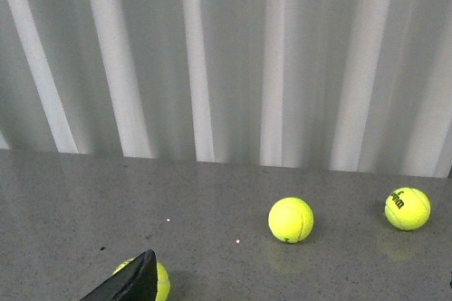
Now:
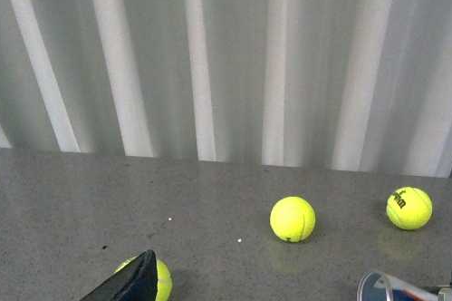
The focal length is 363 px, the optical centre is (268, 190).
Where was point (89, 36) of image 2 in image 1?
[87, 38]
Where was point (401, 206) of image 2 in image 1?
[399, 206]
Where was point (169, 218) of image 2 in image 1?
[168, 219]
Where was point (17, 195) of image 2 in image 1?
[15, 196]
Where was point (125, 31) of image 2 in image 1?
[123, 32]
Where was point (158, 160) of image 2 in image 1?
[157, 160]
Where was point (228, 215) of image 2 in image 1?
[227, 216]
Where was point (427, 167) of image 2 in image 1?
[425, 167]
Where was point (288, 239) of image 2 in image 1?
[286, 240]
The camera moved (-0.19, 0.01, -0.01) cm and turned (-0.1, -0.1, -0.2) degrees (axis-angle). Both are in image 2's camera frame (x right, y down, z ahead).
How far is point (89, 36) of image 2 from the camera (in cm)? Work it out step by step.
Same point in image 1: (87, 38)
Lens distortion: small
Without the rotation = (87, 38) rotated by (0.1, 0.1, 0.2) degrees = (88, 37)
Disparity in x = 88 − 89 = -1 px, too small to triangulate
Depth by eye ≈ 66.0 cm
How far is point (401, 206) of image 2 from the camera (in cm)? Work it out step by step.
Same point in image 1: (399, 206)
Lens distortion: small
Without the rotation = (399, 206) rotated by (0.1, 0.1, 0.2) degrees = (400, 206)
Disparity in x = 400 − 401 = -1 px, too small to triangulate
Depth by eye ≈ 57.4 cm
